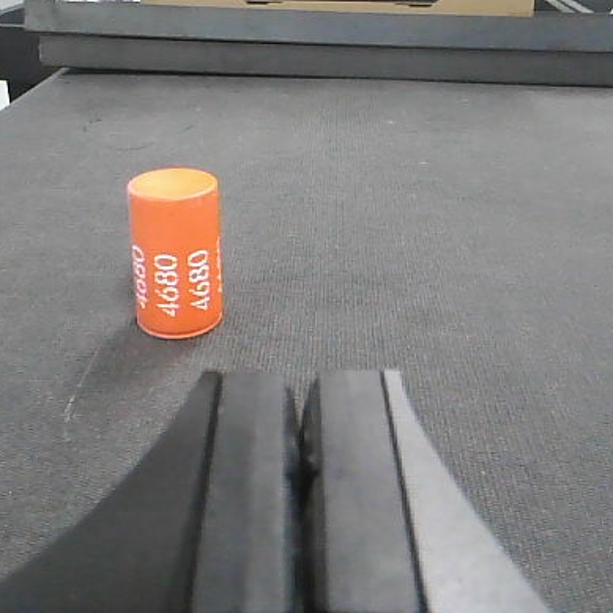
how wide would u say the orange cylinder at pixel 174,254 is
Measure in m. 0.045 m
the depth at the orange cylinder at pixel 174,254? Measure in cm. 38.4 cm
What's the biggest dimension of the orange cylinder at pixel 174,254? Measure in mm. 89 mm
